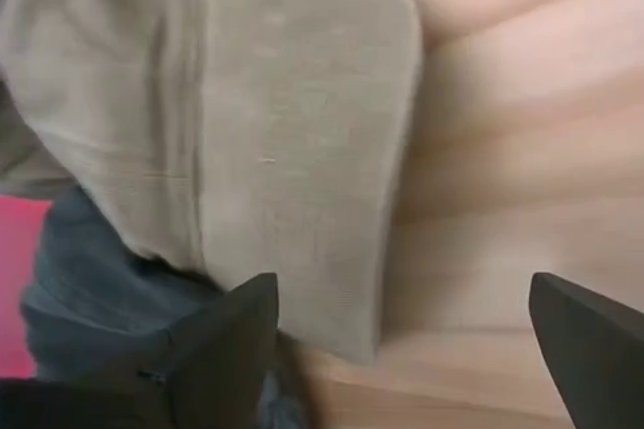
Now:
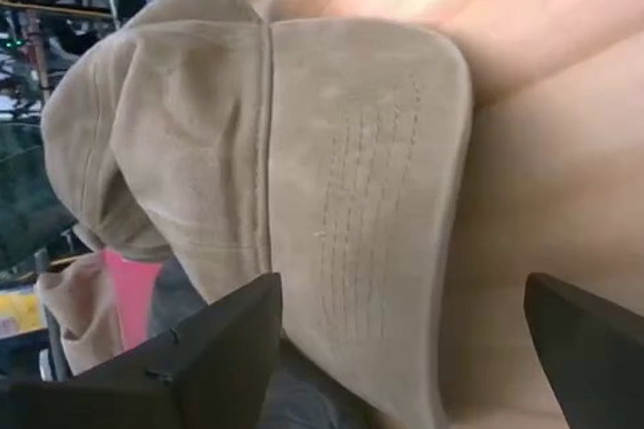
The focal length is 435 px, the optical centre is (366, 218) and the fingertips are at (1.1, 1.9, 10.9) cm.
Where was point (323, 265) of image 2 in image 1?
[268, 192]
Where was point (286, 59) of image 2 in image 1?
out of view
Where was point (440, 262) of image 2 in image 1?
[391, 193]
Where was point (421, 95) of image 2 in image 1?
[371, 31]
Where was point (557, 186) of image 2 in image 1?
[489, 126]
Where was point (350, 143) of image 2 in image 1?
[300, 71]
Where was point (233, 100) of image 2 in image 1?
[157, 17]
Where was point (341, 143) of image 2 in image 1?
[290, 70]
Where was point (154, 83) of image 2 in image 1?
out of view
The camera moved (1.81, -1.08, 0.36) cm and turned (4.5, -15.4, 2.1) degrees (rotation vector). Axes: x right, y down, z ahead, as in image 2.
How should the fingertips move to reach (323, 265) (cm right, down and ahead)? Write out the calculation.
In image 1: (268, 192)
Lens distortion: small
Corrected for the turn = (268, 192) rotated by (-4.5, 15.4, -2.1) degrees = (386, 228)
Parallax in x = 386 - 323 = 63 px
Pixels from centre = 386 - 366 = 20 px
Depth = (focal length · move right - pixels from centre · move ahead) / parallax = (435 · 1.81 - 20 · 0.36) / 63 = (787.35 - 7.2) / 63 = 780.15 / 63 = 12.4 cm
Right of the camera = (x - centre x) · depth / focal length = (323 - 366) · 12.4 / 435 = -1.2 cm
Down from the camera = (y - centre y) · depth / focal length = (265 - 218) · 12.4 / 435 = 1.3 cm
From the fingertips = (right, down, depth) - fingertips = (-1.2, 1.3, 12.4) - (1.1, 1.9, 10.9) = (-2.3, -0.6, 1.5) cm
Between the fingers? no
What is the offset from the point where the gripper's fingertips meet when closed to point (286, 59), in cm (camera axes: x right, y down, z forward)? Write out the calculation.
In image 1: out of view, so can't triangulate
Estimated depth ≈ 15.9 cm
Right of the camera = (x - centre x) · depth / focal length = (286 - 366) · 15.9 / 435 = -2.9 cm
Down from the camera = (y - centre y) · depth / focal length = (59 - 218) · 15.9 / 435 = -5.8 cm
From the fingertips = (right, down, depth) - fingertips = (-2.9, -5.8, 15.9) - (1.1, 1.9, 10.9) = (-4.0, -7.7, 5.0) cm
Between the fingers? no
